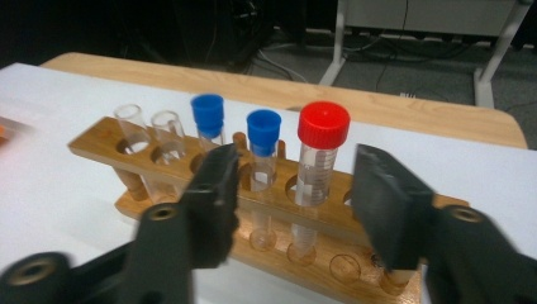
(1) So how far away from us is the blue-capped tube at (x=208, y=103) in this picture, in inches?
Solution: Depth: 5 inches.
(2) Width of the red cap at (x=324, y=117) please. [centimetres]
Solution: Just about 2 centimetres.
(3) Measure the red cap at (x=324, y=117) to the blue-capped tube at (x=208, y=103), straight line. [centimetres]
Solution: Approximately 6 centimetres.
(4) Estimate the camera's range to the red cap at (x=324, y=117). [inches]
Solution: Approximately 4 inches.
